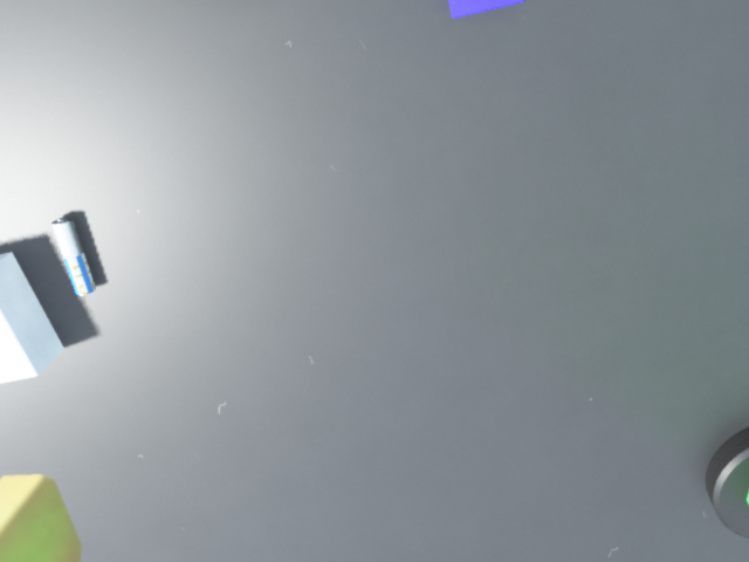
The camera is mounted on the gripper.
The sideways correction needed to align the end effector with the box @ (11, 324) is 25 centimeters left.
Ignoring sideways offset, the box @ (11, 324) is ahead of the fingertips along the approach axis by 27 centimeters.
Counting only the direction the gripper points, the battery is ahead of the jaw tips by 29 centimeters.
